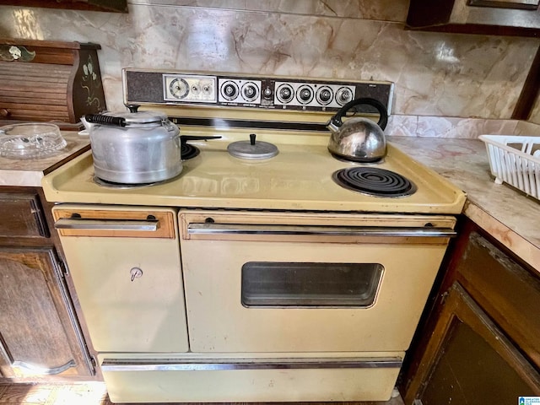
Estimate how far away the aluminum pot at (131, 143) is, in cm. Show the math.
Endpoints: (91, 147), (180, 147)
True span ≈ 23.3 cm
Apparent span = 180 − 91 = 89 px
Focal length ≈ 310 px
Depth = focal length × true span / apparent span = 310 × 23.3 / 89 = 81.2 cm
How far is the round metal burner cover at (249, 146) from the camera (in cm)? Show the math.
Endpoints: (226, 148), (277, 148)
True span ≈ 18.7 cm
Apparent span = 277 − 226 = 51 px
Depth = focal length × true span / apparent span = 310 × 18.7 / 51 = 113.7 cm
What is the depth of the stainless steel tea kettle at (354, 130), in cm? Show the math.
Endpoints: (359, 98), (359, 162)
True span ≈ 23.5 cm
Apparent span = 162 − 98 = 64 px
Depth = focal length × true span / apparent span = 310 × 23.5 / 64 = 113.8 cm
